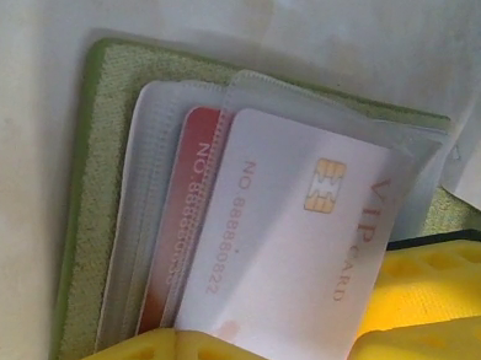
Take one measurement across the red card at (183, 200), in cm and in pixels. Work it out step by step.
Real span: about 4.2 cm
Opposite edges: (154, 328), (205, 107)
Apparent span = sqrt((205 - 154)^2 + (328 - 107)^2) = 227 px
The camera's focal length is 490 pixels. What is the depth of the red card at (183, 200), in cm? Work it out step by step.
Depth = focal length * real span / apparent span = 490 * 4.2 / 227 = 9.1 cm
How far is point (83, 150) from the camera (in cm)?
7.8
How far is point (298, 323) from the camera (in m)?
0.11
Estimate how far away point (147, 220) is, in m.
0.09
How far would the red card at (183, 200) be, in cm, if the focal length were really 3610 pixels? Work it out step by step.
Depth = focal length * real span / apparent span = 3610 * 4.2 / 227 = 66.8 cm
